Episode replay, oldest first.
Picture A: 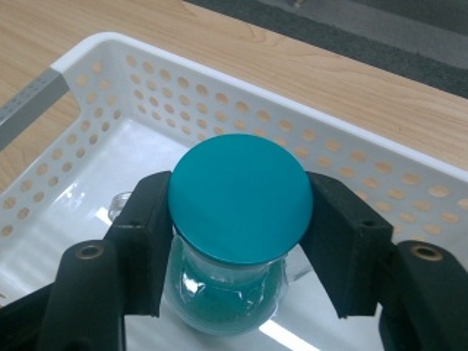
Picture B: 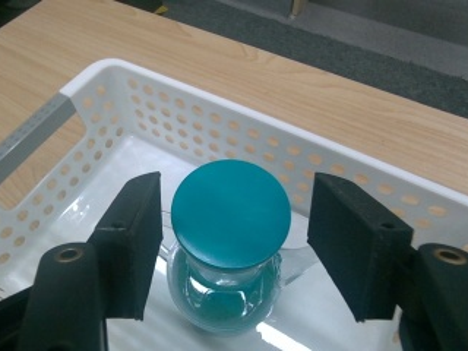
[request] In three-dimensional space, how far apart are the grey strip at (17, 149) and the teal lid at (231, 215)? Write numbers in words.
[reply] sixteen centimetres
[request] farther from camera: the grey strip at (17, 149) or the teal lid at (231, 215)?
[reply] the grey strip
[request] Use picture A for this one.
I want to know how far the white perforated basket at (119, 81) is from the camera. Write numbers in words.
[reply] twenty-three centimetres
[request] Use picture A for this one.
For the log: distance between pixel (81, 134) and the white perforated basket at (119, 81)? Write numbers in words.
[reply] five centimetres
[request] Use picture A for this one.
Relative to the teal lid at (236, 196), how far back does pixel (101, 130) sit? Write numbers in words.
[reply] fifteen centimetres
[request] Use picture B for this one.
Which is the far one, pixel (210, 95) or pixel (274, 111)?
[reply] pixel (274, 111)
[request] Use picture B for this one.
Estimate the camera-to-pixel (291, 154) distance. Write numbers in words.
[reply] twenty centimetres
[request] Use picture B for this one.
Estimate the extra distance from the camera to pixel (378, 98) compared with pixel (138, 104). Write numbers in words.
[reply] seven centimetres
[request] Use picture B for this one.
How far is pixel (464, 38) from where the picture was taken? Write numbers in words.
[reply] one hundred thirty-six centimetres
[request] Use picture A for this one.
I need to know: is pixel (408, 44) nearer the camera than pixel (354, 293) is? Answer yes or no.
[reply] no
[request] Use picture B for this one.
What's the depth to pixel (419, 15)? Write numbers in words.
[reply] one hundred forty-four centimetres
